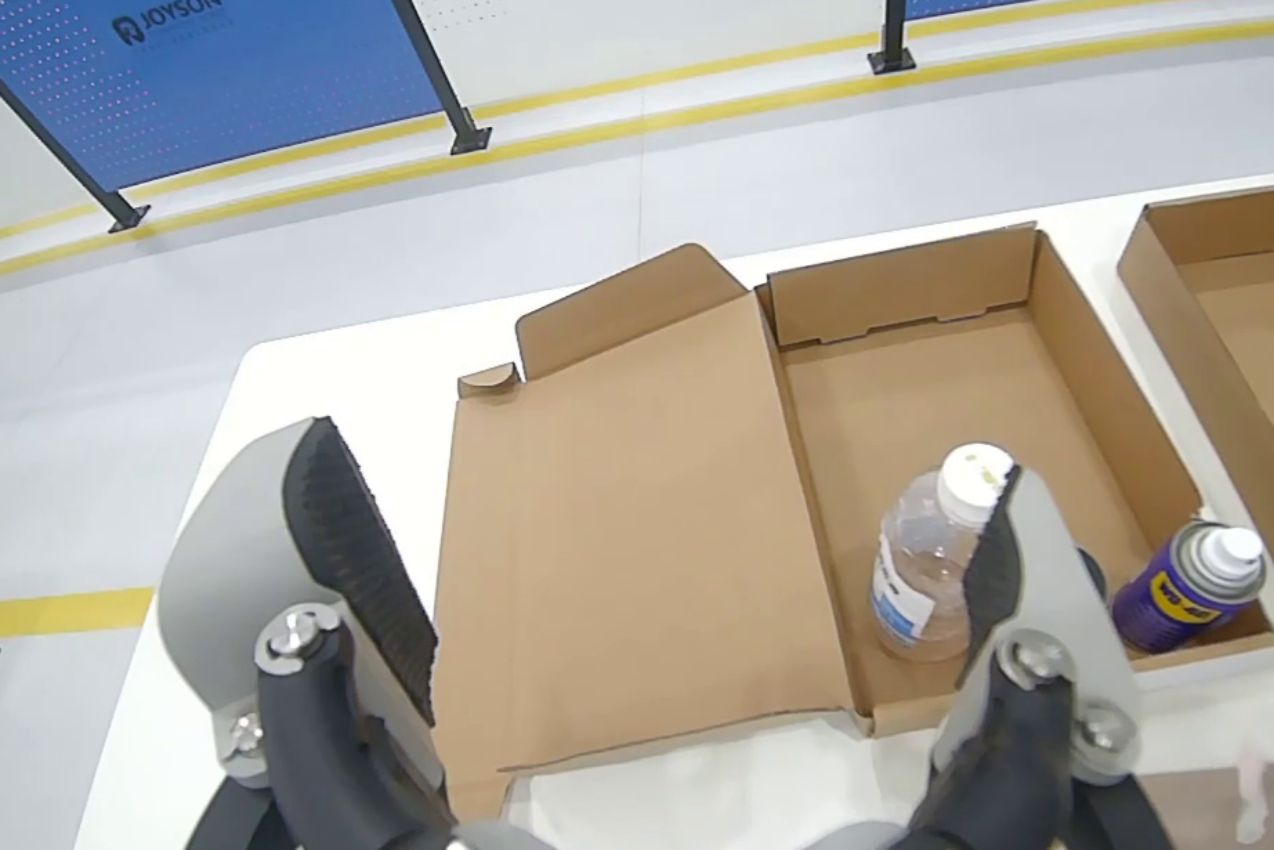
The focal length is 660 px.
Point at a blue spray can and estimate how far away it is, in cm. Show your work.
Location: (1193, 582)
Endpoints: (1157, 554), (1226, 623)
Apparent size = sqrt((1226 - 1157)^2 + (623 - 554)^2) = 98 px
Real size ≈ 4.5 cm
Depth = focal length * real size / apparent size = 660 * 4.5 / 98 = 30.3 cm
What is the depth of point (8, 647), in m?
1.442
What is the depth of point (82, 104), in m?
2.143
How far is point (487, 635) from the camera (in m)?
0.442
